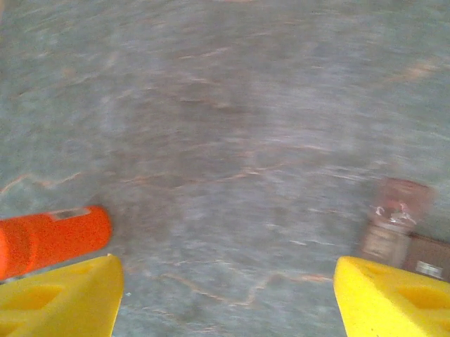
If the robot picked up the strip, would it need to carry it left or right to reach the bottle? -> Left
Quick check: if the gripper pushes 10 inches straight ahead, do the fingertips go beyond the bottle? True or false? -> True
